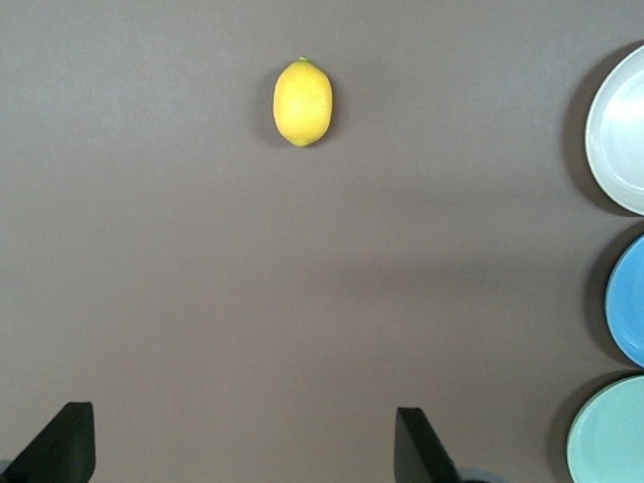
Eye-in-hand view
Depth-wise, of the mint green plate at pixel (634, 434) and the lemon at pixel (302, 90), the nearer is the lemon.
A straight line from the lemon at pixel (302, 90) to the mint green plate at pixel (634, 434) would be 599 mm long.
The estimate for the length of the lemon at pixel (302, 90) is 93 mm.
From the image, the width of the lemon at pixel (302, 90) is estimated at 59 mm.
